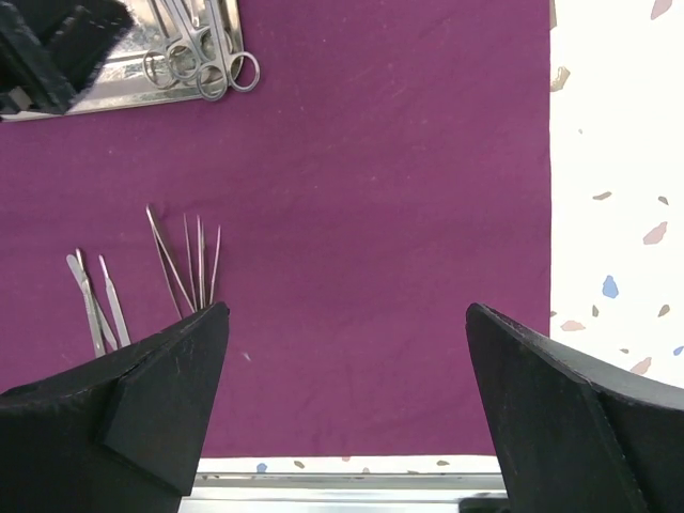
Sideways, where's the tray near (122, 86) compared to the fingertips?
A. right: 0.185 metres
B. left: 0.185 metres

B.

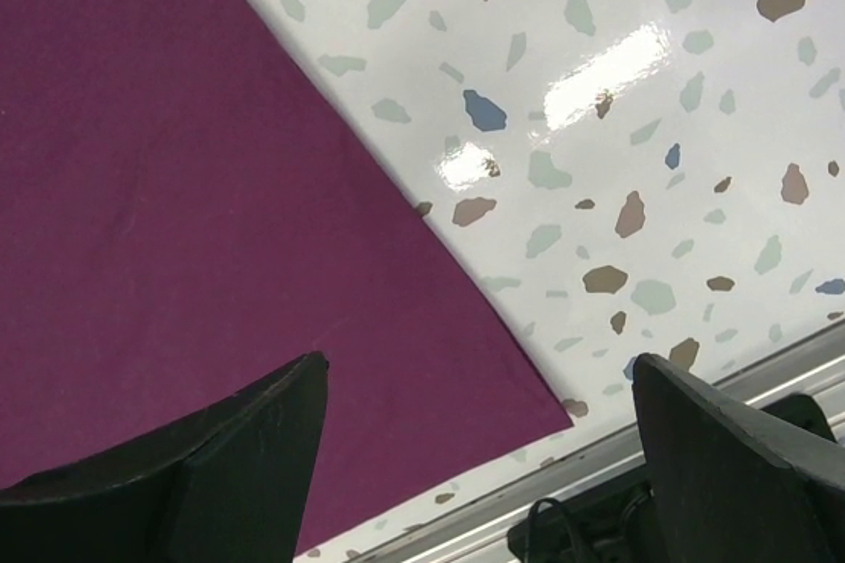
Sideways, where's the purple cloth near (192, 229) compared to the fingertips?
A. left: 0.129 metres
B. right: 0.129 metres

A.

